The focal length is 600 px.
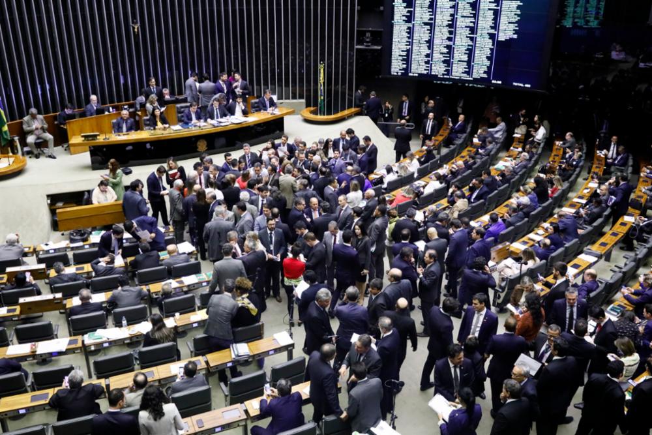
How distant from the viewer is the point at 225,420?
6.33 metres

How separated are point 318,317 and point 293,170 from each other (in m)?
4.91

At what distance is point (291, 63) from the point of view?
1953cm

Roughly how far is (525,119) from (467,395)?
43.1ft

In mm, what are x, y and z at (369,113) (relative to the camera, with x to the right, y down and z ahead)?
(1351, -3230, 18812)

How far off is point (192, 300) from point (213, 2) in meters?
12.1

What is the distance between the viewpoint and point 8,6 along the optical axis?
49.2 ft

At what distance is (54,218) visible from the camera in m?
13.0

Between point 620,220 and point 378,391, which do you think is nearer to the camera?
point 378,391

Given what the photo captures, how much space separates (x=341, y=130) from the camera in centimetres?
1797

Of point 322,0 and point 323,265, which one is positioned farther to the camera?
point 322,0

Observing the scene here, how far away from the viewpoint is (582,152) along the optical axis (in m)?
15.2

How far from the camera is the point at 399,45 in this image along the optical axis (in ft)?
58.2

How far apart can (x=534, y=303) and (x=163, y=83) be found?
45.5ft

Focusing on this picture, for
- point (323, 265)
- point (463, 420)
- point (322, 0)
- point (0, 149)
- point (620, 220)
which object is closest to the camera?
point (463, 420)

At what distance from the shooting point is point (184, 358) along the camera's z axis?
8602 millimetres

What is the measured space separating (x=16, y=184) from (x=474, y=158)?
10.6 meters

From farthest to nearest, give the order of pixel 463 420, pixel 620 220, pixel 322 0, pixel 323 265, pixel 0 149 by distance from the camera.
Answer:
pixel 322 0
pixel 0 149
pixel 620 220
pixel 323 265
pixel 463 420

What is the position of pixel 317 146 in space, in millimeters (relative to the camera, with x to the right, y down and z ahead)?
(-196, -1581, 13430)

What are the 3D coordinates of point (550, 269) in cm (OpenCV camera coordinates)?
(368, 85, 988)

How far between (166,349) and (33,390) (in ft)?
5.45

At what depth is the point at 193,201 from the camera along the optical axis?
10.5 m
